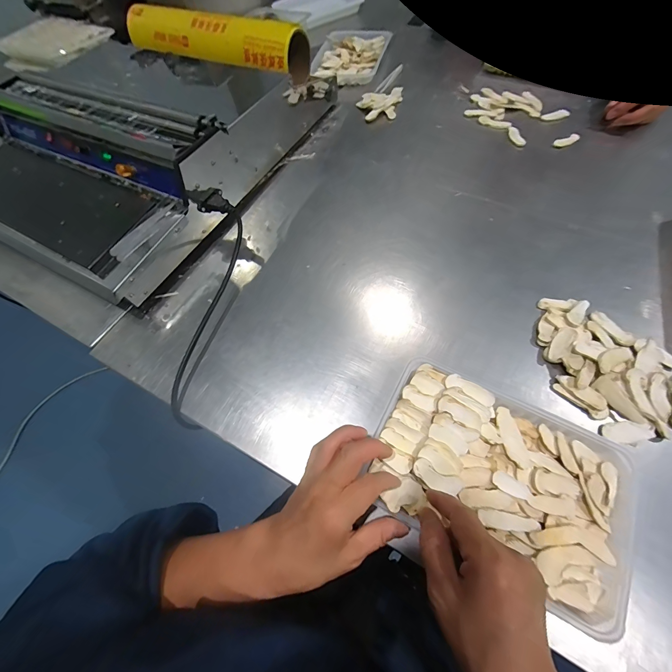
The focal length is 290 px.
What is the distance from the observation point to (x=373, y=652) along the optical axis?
241mm

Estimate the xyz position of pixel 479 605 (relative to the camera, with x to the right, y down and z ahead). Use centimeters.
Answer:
(8.8, 16.6, 18.0)

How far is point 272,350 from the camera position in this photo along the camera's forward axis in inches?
14.94

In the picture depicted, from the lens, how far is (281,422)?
1.114 ft

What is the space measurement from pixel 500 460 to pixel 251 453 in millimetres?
261

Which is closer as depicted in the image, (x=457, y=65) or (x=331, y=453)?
(x=331, y=453)

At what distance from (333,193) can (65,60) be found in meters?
0.663

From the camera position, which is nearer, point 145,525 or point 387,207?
point 145,525

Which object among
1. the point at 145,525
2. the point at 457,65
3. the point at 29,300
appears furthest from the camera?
the point at 457,65

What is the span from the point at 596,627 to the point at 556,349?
24.8cm

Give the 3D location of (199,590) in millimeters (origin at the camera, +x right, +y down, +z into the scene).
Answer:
(-115, 214, 245)

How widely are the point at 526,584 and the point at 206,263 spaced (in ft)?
1.621

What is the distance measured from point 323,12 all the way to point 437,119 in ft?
2.063

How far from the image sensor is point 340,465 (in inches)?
9.68

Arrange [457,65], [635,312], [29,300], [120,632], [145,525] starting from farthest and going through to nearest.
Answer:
[457,65] > [29,300] > [635,312] > [145,525] > [120,632]

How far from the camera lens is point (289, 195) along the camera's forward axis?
508 millimetres

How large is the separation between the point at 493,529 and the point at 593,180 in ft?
1.840

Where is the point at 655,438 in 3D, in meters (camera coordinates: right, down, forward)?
(0.331, 0.107, 0.303)

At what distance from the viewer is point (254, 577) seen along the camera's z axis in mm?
234

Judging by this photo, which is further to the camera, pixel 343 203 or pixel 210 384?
pixel 343 203

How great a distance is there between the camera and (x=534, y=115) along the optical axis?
0.561 m

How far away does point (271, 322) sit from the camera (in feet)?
1.298

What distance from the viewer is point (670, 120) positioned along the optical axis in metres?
0.529
